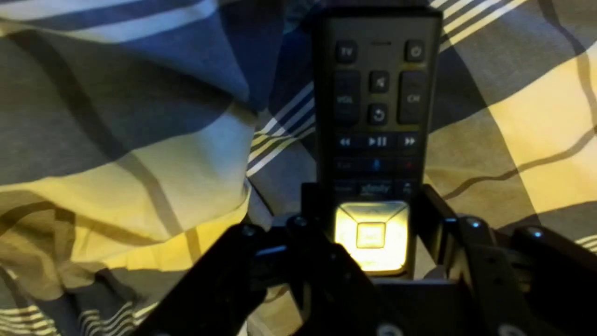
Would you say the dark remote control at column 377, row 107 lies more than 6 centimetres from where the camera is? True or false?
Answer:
true
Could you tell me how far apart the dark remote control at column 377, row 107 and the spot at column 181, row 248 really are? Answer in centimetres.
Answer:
19.8 centimetres
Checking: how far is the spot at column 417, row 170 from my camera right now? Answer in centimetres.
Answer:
14.3 centimetres
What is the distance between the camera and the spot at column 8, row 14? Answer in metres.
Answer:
0.100 metres
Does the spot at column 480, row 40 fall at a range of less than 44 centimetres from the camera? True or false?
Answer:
true
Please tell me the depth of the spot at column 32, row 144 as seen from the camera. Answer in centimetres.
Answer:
13.9 centimetres
